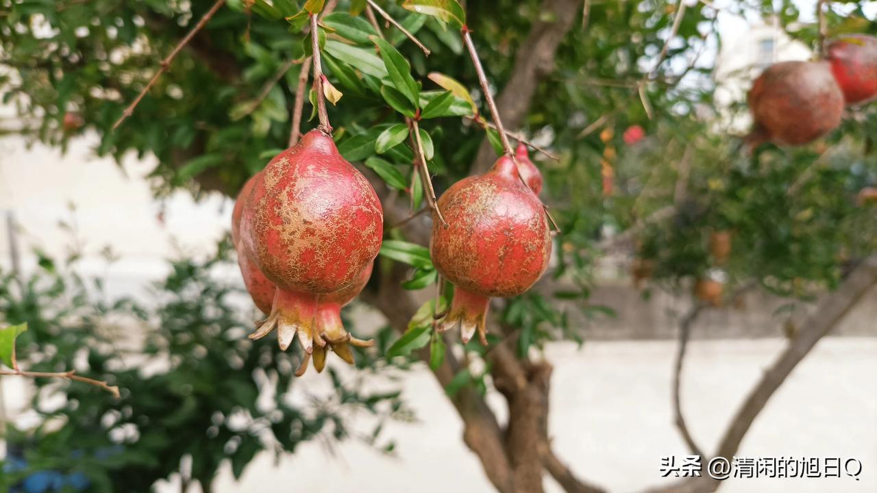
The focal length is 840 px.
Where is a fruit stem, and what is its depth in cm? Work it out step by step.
Location: (487, 90)
Opposite edges: (464, 25), (510, 155)
Span in pixels = sqrt((510 - 464)**2 + (155 - 25)**2) = 138 px
True span ~ 7.2 cm
Depth = focal length * true span / span in pixels = 840 * 7.2 / 138 = 43.8 cm
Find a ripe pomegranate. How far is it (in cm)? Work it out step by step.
Location: (309, 231)
Opposite edges: (284, 349), (325, 135)
Span in pixels = sqrt((325 - 284)**2 + (349 - 135)**2) = 218 px
True span ~ 10.7 cm
Depth = focal length * true span / span in pixels = 840 * 10.7 / 218 = 41.2 cm
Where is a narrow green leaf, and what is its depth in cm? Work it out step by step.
Location: (398, 70)
Opposite edges: (376, 36), (416, 105)
Span in pixels = sqrt((416 - 376)**2 + (105 - 36)**2) = 80 px
True span ~ 4.5 cm
Depth = focal length * true span / span in pixels = 840 * 4.5 / 80 = 47.2 cm
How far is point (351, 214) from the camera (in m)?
0.414
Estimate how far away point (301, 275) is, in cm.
41.4
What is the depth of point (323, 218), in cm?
40.8
